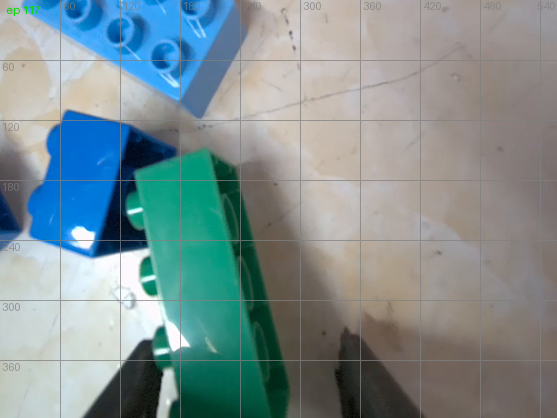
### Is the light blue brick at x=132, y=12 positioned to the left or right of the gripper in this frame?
Left.

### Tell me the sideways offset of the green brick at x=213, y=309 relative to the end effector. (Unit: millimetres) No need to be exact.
Left: 8 mm.

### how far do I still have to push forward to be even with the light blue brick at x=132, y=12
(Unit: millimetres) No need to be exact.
53 mm.

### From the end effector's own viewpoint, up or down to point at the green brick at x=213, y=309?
Up.

